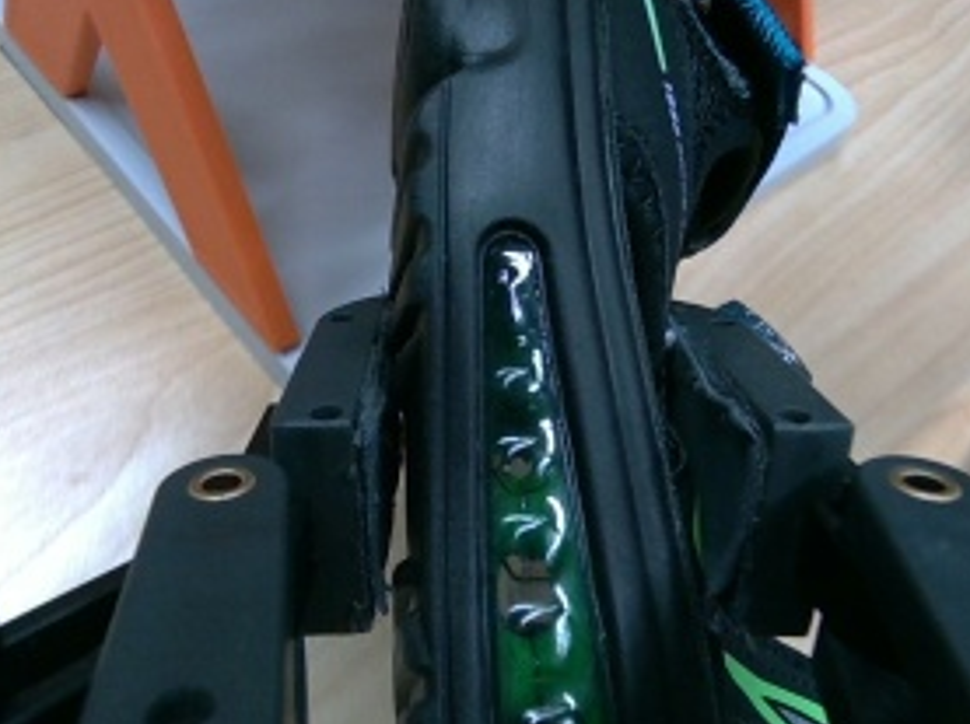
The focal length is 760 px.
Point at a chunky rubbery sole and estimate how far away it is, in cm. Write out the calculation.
Pixel: (506, 152)
Edges: (394, 382), (653, 377)
Size in the image = sqrt((653 - 394)^2 + (382 - 377)^2) = 259 px
True size: about 3.1 cm
Depth = focal length * true size / size in the image = 760 * 3.1 / 259 = 9.1 cm
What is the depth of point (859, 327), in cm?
24.2
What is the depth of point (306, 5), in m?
0.27
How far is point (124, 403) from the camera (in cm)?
18.1
